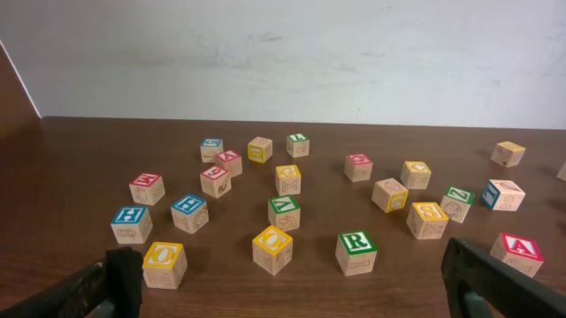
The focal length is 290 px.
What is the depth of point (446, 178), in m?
0.446
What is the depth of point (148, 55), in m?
0.576
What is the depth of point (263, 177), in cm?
44.2
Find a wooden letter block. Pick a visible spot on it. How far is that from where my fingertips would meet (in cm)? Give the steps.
Where the fingertips would meet: at (279, 261), depth ~ 9.5 cm
Wooden letter block: at (165, 259), depth ~ 26.9 cm
Forward = object depth - fingertip depth = 26.9 - 9.5 = 17.4 cm
Right of the fingertips ~ -10.9 cm
Down from the fingertips ~ 6.0 cm
Total distance = sqrt(forward**2 + right**2 + down**2) = sqrt(17.4**2 + (-10.9)**2 + 6.0**2) = 21.4 cm
